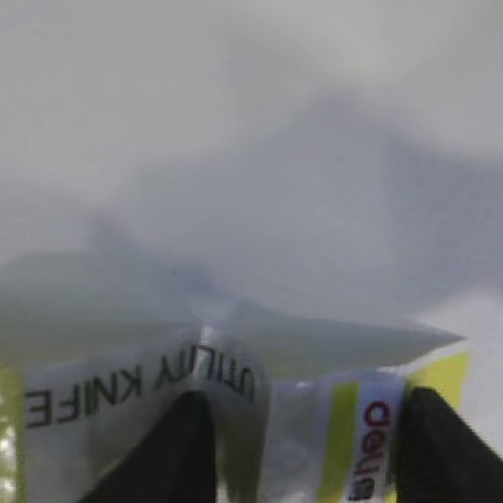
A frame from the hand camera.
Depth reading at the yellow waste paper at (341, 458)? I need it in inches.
4.4
